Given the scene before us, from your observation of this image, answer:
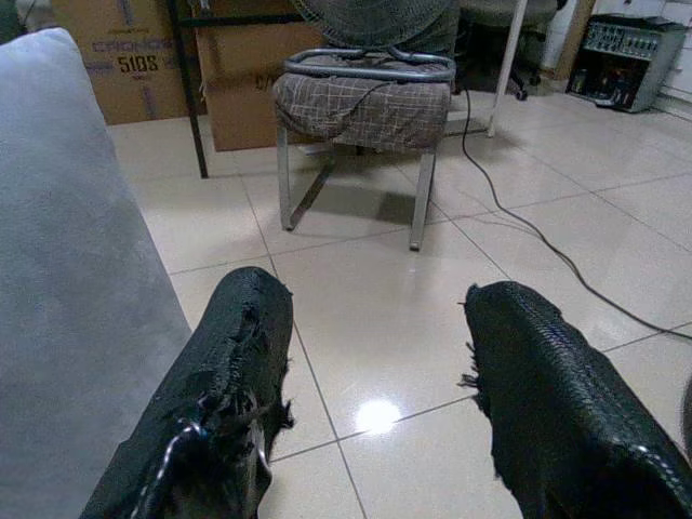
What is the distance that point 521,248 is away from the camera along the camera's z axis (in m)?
1.172

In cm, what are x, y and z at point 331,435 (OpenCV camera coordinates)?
(-2.3, 31.3, 76.5)

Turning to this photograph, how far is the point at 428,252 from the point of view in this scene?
45.53 inches

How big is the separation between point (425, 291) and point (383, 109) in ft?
1.387

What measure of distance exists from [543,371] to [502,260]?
1131 mm

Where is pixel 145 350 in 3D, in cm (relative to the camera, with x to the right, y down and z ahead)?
(-17.5, 8.4, 38.6)

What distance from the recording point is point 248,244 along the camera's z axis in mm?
1184

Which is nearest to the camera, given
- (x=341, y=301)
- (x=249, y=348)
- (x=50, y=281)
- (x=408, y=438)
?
(x=249, y=348)

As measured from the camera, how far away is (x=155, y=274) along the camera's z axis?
0.398 meters

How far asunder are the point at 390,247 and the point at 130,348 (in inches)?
34.02

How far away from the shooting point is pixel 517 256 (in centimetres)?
114.3

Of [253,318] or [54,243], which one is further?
[54,243]

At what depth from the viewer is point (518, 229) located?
1.240 m

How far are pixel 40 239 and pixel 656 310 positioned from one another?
115.8 centimetres

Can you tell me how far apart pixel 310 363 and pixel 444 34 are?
84.8 centimetres

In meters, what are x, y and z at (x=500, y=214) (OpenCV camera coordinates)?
(0.459, -0.120, 1.299)

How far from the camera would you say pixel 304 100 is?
96.8 cm

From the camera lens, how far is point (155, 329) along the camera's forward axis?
39.6 cm

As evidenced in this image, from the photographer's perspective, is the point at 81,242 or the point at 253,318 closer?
the point at 253,318

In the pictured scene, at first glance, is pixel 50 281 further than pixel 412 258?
No

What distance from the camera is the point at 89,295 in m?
0.329

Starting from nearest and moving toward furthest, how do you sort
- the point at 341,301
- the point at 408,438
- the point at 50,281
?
the point at 50,281
the point at 408,438
the point at 341,301

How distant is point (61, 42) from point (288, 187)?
82.1 centimetres
